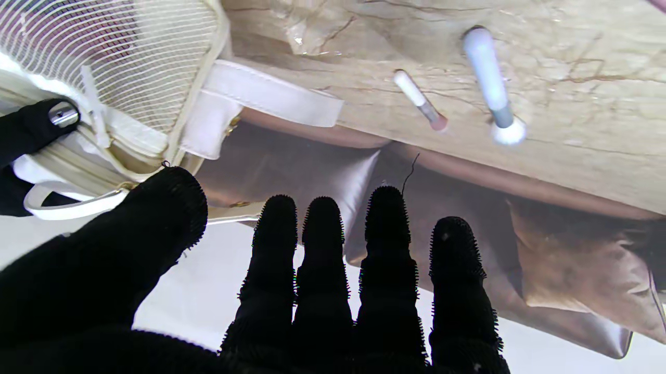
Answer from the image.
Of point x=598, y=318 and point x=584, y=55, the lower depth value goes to point x=584, y=55.
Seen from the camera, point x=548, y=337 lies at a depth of 401 mm.
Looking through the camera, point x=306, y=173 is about 506 mm away.
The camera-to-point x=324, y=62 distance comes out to 266 mm.
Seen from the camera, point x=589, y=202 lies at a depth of 422 mm.
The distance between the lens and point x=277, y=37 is 246 mm.
